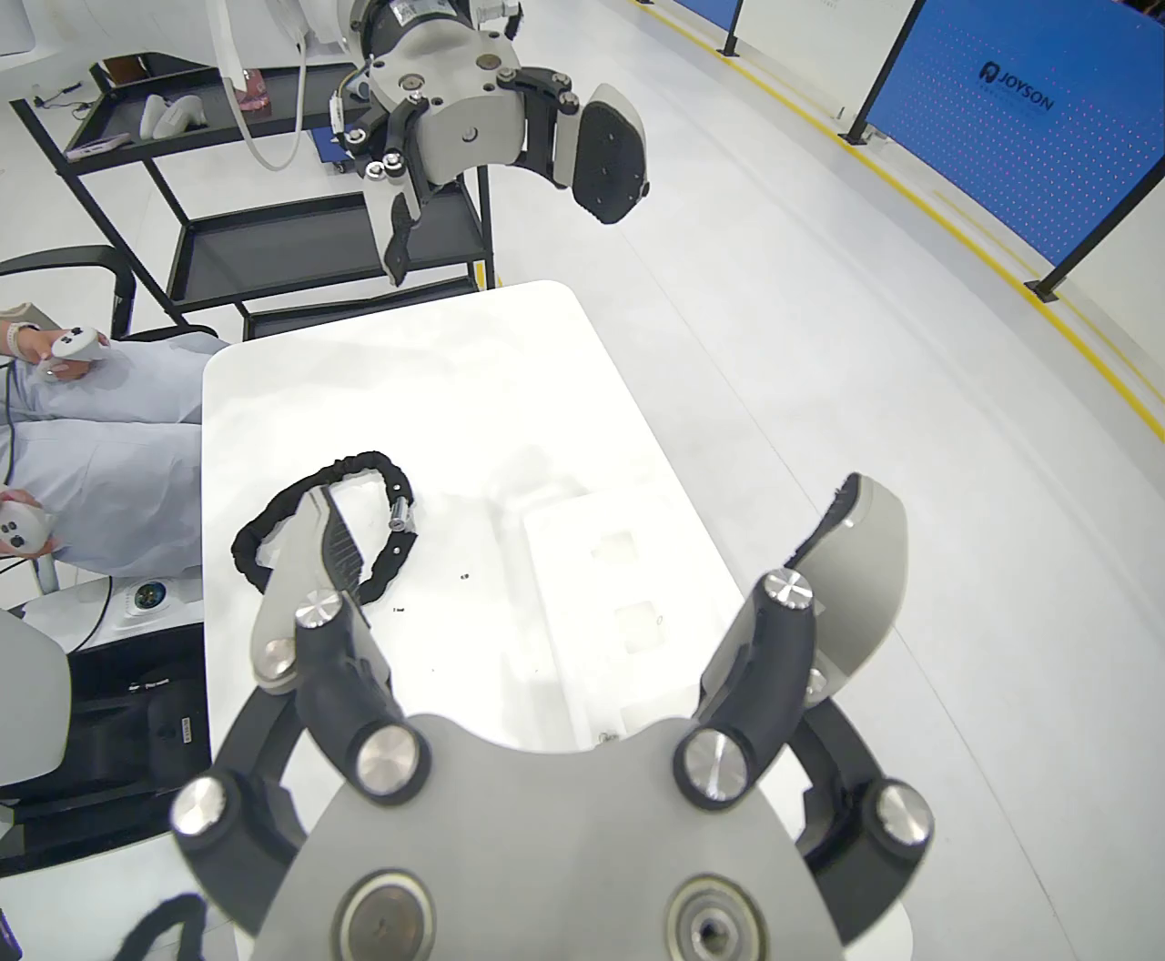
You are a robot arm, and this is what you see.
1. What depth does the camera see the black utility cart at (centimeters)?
Around 103.1 centimetres.
